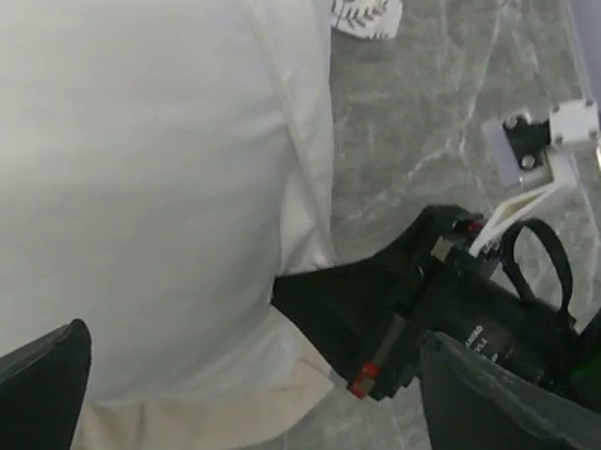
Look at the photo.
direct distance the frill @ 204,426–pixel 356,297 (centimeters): 14.6
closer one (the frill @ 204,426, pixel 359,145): frill @ 204,426
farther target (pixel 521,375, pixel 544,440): pixel 521,375
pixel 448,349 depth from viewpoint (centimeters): 12.9
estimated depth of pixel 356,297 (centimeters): 31.2
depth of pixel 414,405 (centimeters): 45.4
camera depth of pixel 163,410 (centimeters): 36.6
